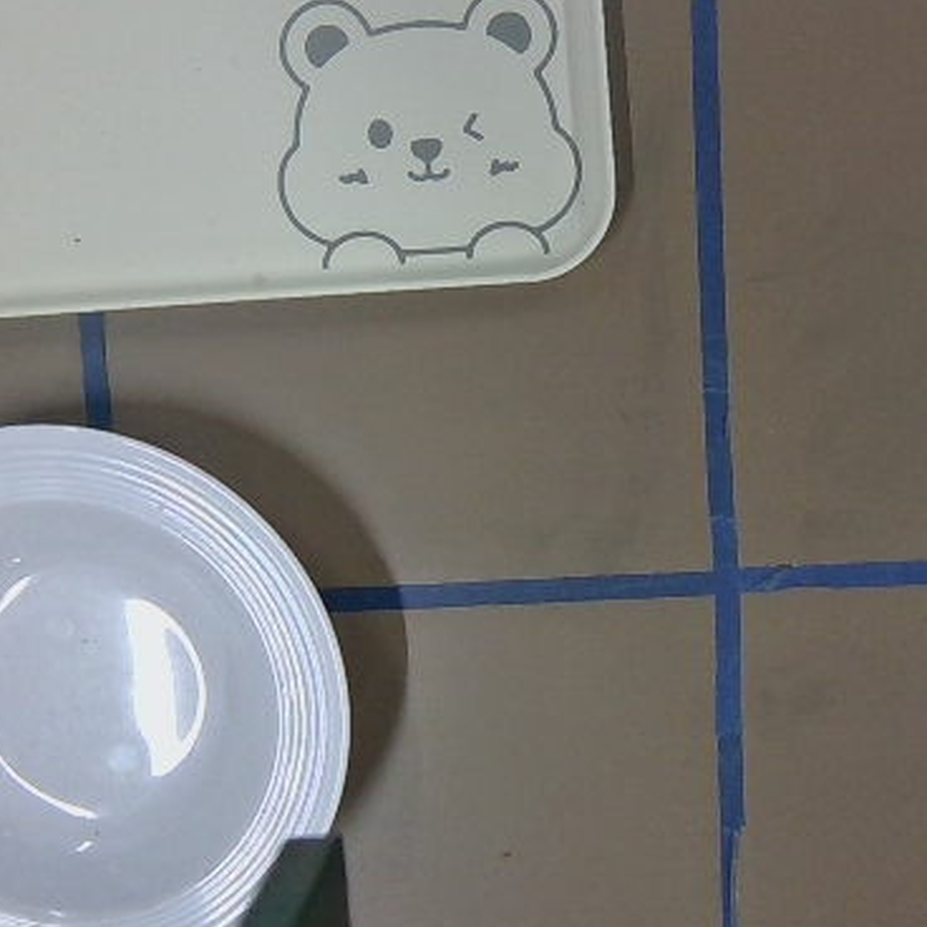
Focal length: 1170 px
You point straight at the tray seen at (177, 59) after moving 17.8 cm to the left and 16.8 cm up.
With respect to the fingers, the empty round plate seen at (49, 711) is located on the left.
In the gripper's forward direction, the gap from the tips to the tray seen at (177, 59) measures 30.6 cm.
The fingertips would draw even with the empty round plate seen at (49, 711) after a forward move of 30.4 cm.
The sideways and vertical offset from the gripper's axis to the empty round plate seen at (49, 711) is 23.9 cm to the left and 8.9 cm down.
